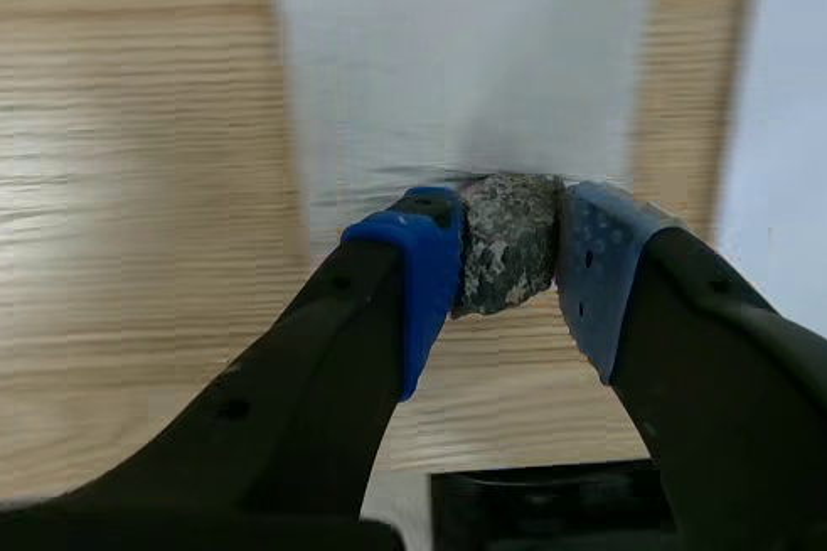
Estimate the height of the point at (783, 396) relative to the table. Approximately 6.2 centimetres.
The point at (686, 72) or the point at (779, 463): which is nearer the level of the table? The point at (686, 72).
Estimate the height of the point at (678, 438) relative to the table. Approximately 4.6 centimetres.
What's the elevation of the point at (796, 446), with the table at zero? Approximately 6.7 centimetres.
